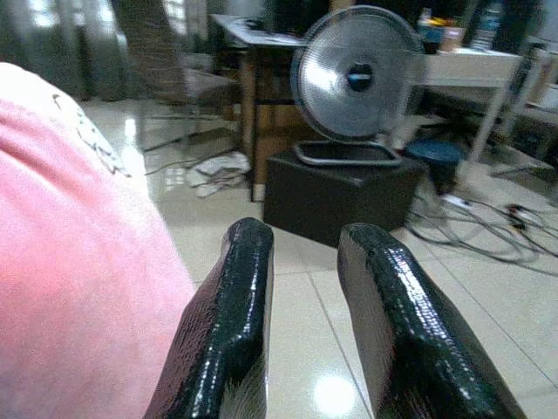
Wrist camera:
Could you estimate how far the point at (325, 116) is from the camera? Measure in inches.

around 47.6 in

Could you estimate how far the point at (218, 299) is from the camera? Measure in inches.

around 2.5 in

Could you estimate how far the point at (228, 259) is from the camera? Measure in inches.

around 2.9 in

